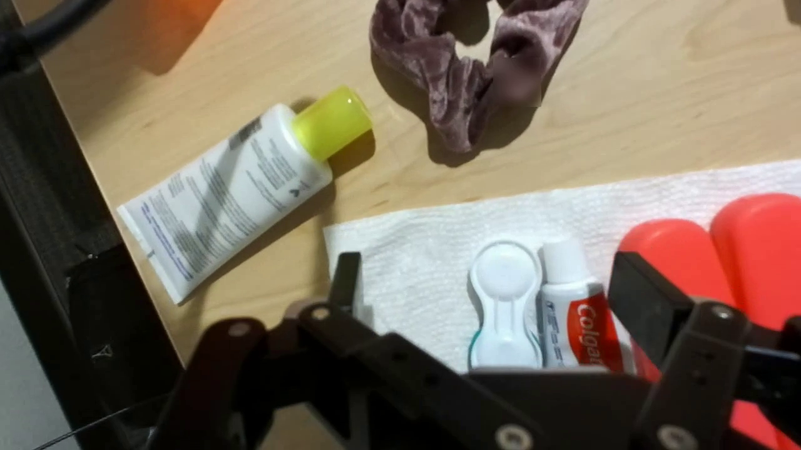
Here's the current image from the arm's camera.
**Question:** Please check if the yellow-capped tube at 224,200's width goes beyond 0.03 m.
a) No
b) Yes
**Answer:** b)

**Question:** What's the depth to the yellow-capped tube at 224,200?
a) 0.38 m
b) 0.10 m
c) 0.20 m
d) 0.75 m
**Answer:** c)

